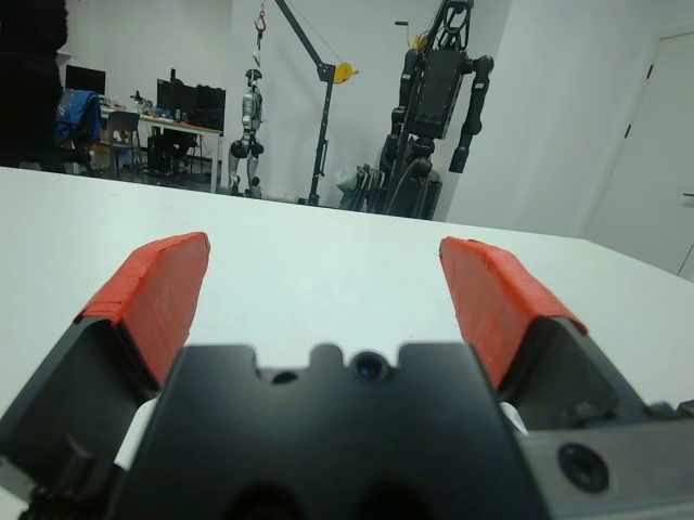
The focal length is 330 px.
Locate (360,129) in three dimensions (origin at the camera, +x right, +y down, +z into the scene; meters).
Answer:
(0.302, -1.321, 2.985)

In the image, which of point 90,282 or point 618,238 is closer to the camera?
point 90,282

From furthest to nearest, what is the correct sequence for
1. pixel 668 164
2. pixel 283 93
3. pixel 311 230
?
pixel 283 93 → pixel 668 164 → pixel 311 230

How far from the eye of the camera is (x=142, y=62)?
10.322ft

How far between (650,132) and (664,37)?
2.253 feet

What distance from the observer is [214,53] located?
10.262 feet

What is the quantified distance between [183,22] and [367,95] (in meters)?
1.884

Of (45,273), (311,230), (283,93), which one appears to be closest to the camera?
(45,273)

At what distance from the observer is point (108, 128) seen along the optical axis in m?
2.663

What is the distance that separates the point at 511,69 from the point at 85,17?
3.795 metres

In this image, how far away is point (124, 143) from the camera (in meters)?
2.822

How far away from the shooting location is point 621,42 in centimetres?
213.5

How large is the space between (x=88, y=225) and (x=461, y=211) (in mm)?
2591

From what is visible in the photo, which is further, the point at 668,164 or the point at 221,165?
the point at 221,165

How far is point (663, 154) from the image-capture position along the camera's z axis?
201.1 cm

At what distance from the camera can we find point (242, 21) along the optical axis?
2.578 metres

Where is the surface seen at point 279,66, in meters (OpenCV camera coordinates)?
(-0.403, -1.728, 2.715)

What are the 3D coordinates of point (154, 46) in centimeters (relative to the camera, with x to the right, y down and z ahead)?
(-166.0, -218.7, 309.7)

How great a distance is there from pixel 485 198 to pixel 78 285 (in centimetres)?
273.1

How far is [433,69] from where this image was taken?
1753 mm

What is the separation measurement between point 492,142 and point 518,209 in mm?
562

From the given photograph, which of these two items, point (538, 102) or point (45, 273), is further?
point (538, 102)

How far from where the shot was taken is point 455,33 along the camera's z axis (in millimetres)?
1832
